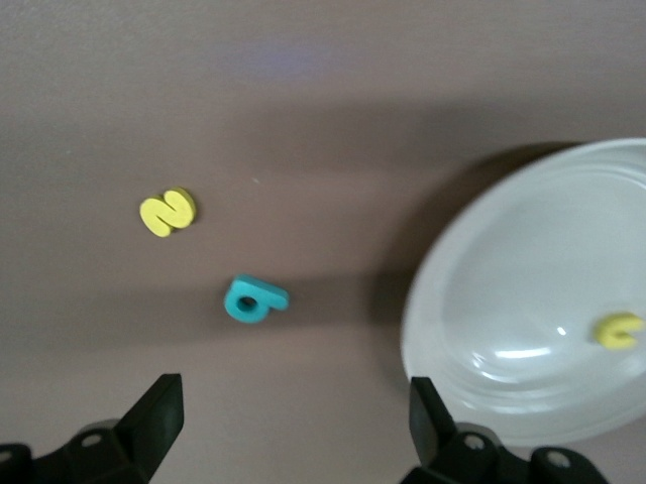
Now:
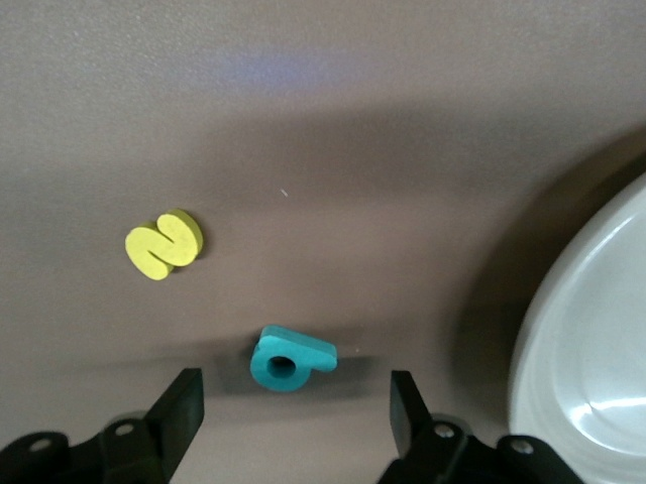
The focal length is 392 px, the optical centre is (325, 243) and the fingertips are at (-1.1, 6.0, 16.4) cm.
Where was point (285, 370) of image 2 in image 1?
[250, 306]
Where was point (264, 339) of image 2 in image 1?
[236, 283]
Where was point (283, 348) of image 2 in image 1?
[249, 290]
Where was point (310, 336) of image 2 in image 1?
[270, 283]
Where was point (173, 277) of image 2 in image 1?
[173, 235]
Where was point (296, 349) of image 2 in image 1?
[259, 292]
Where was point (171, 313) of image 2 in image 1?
[168, 261]
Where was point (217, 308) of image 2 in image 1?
[203, 259]
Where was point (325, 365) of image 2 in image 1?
[279, 305]
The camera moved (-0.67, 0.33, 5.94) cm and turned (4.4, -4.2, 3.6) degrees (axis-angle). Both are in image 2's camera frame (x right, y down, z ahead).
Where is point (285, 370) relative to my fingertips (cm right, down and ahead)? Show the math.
Match in image 1: (250, 306)
Lens distortion: small
With the camera's turn undone = (250, 306) rotated by (-4.4, 4.2, -3.6) degrees = (284, 340)
Disparity in y = 340 − 370 = -30 px
Pixels from centre = 340 − 243 = 97 px
Depth = (focal length × move down − pixels from centre × move ahead) / disparity = (392 × 0.33 − 97 × 5.94) / (-30) = (129.36 − 576.18) / (-30) = -446.82 / (-30) = 14.9 cm
Right of the camera = (x − centre x) × depth / focal length = (285 − 325) × 14.9 / 392 = -1.5 cm
Down from the camera = (y − centre y) × depth / focal length = (370 − 243) × 14.9 / 392 = 4.8 cm
Offset = (right, down, depth) − fingertips = (-1.5, 4.8, 14.9) − (-1.1, 6.0, 16.4) = (-0.4, -1.2, -1.5) cm
If I closed now, would that point be between the fingertips? maybe
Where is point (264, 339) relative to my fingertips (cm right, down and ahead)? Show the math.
Match in image 1: (236, 283)
Lens distortion: small
With the camera's turn undone = (236, 283) rotated by (-4.4, 4.2, -3.6) degrees = (269, 318)
Disparity in y = 318 − 339 = -21 px
Pixels from centre = 318 − 243 = 75 px
Depth = (focal length × move down − pixels from centre × move ahead) / disparity = (392 × 0.33 − 75 × 5.94) / (-21) = (129.36 − 445.5) / (-21) = -316.14 / (-21) = 15.1 cm
Right of the camera = (x − centre x) × depth / focal length = (264 − 325) × 15.1 / 392 = -2.3 cm
Down from the camera = (y − centre y) × depth / focal length = (339 − 243) × 15.1 / 392 = 3.7 cm
Offset = (right, down, depth) − fingertips = (-2.3, 3.7, 15.1) − (-1.1, 6.0, 16.4) = (-1.2, -2.3, -1.3) cm
If I closed now, would that point be between the fingertips? no
